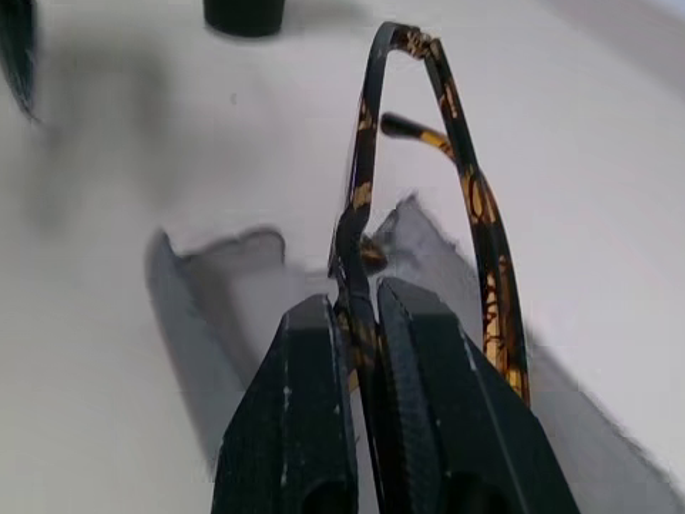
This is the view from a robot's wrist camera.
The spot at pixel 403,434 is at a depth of 6.9 cm.
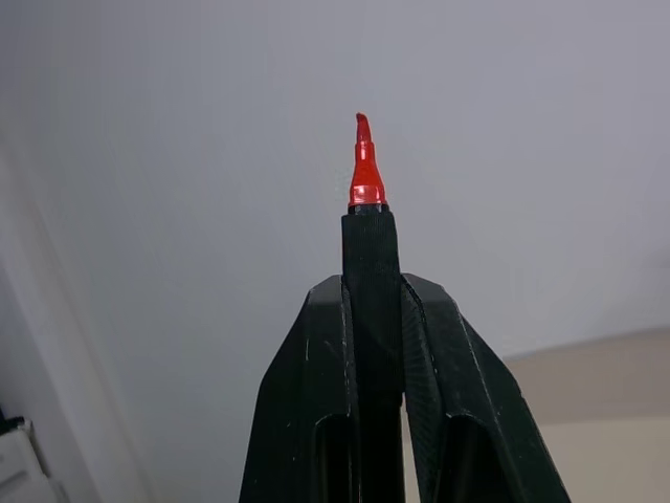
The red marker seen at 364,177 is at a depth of 10.6 cm.
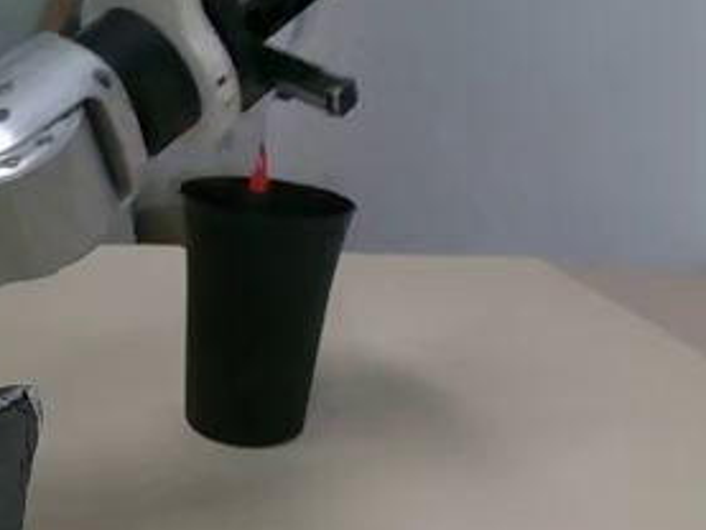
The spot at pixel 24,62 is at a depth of 31.2 cm.
